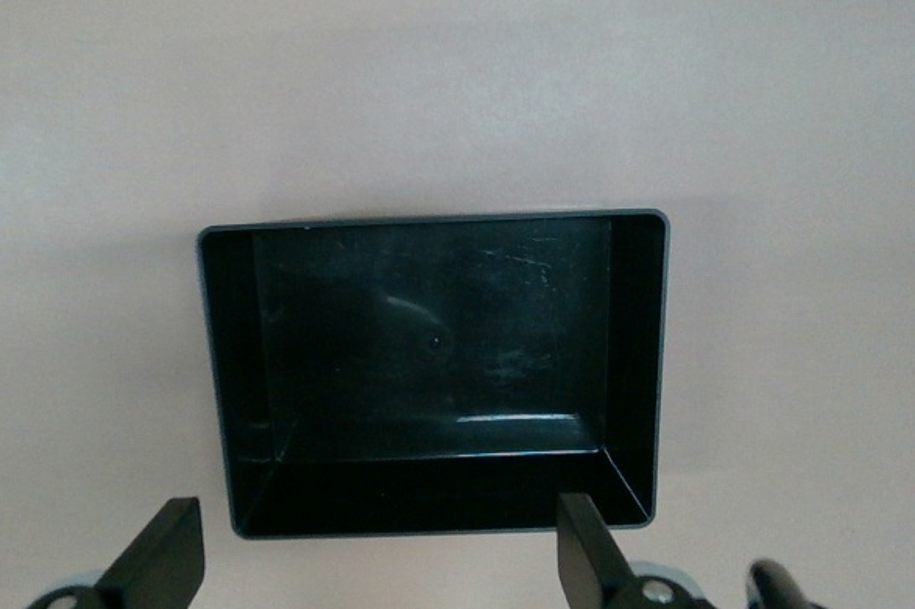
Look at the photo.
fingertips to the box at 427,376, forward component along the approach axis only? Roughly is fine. around 37 cm
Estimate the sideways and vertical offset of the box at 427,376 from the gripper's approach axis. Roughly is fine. right 2 cm; down 6 cm
